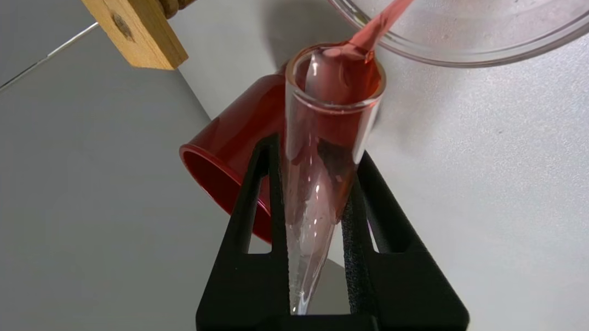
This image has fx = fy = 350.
Where along the depth axis is the container seen at <479, 50>, counting from the camera in cm? Return JSON.
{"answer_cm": 10.1}
Please tell me whether point <253, 284> or point <22, 215> is farther from the camera. Return JSON.
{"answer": "point <22, 215>"}
Is it the case that point <518, 73> is closer to the camera than point <436, 161>? Return JSON.
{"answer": true}
